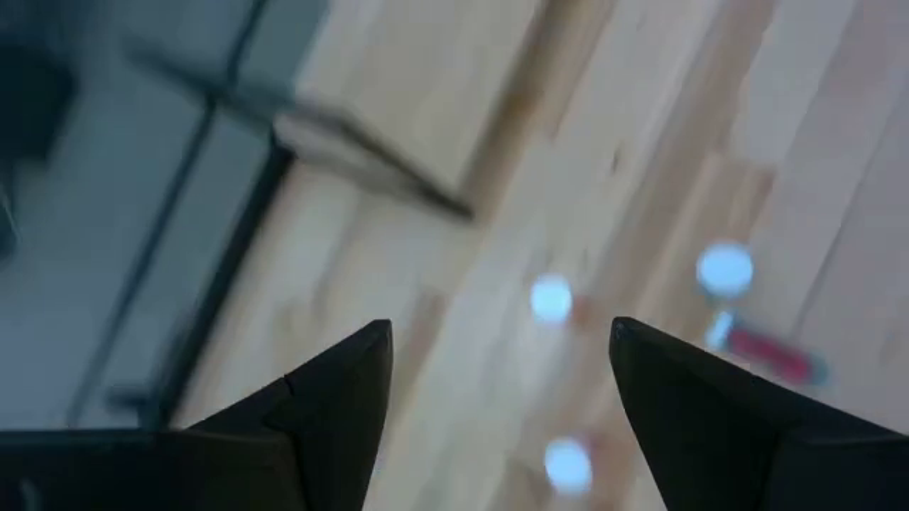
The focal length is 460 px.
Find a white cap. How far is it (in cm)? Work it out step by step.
Location: (570, 469)
Opposite edges: (547, 474), (590, 460)
Size in pixels = √((590 - 547)² + (474 - 460)²) = 45 px
Actual size ≈ 2.7 cm
Distance = focal length × actual size / size in pixels = 460 × 2.7 / 45 = 27.6 cm
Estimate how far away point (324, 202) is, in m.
0.445
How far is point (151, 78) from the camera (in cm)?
200.4
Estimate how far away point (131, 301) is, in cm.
180.7
